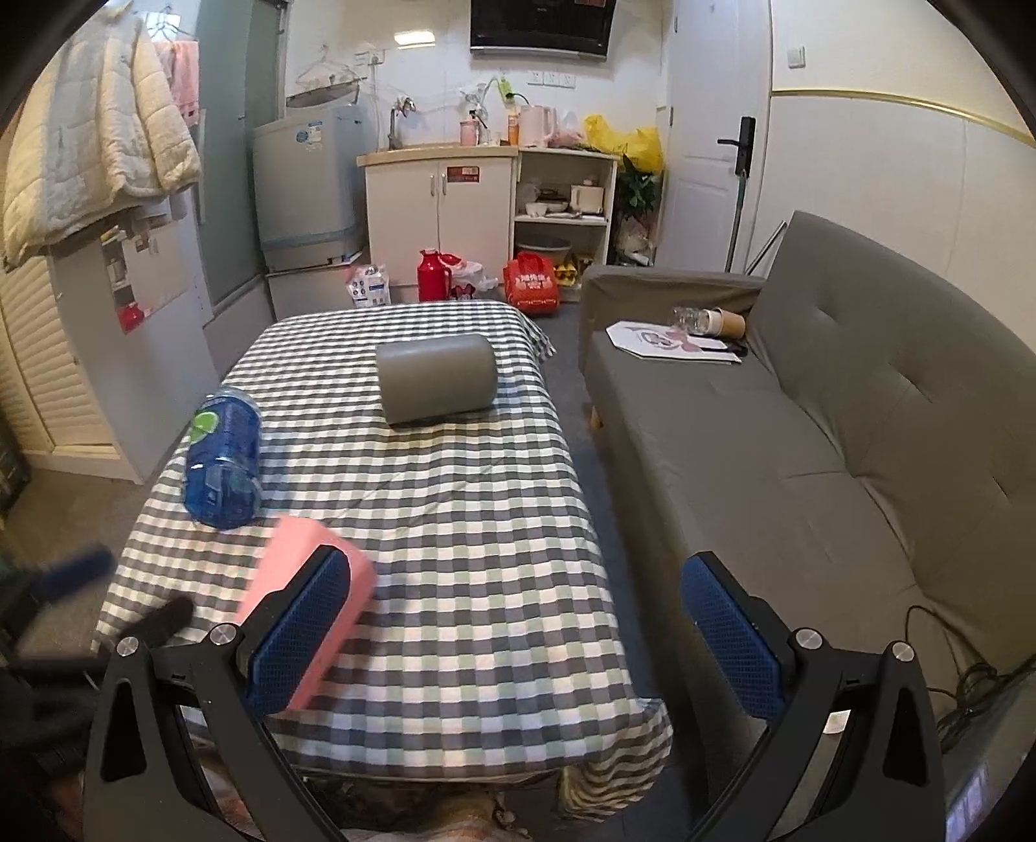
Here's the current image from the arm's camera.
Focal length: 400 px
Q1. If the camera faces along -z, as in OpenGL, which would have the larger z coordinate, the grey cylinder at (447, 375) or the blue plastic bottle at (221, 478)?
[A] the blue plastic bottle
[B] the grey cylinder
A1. A

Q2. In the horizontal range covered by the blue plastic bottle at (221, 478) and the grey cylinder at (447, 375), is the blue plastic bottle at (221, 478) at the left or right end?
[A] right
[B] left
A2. B

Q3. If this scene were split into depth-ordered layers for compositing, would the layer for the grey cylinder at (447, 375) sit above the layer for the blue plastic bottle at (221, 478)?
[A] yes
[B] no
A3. B

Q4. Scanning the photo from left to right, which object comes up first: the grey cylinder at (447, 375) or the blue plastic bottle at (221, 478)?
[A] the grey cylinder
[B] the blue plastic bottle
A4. B

